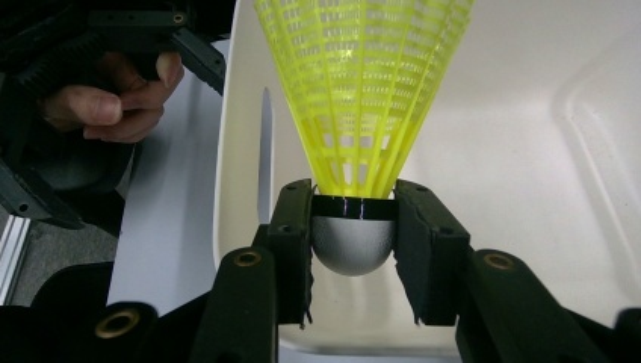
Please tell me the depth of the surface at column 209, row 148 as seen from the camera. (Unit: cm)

29.8 cm

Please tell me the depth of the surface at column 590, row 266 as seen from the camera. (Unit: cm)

21.8 cm

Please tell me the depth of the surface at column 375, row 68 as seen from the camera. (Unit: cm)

7.9 cm

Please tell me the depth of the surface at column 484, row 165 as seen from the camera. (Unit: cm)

25.6 cm

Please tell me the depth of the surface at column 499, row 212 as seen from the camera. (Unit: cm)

24.1 cm

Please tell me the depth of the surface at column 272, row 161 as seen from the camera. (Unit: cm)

18.2 cm

